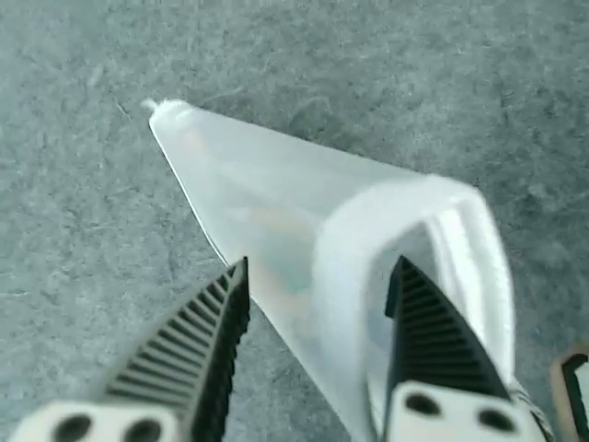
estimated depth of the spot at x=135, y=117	351 millimetres.
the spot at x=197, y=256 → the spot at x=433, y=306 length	238 millimetres.
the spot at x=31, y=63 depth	377 millimetres.
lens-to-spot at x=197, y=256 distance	316 millimetres.
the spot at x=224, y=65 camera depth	354 millimetres.
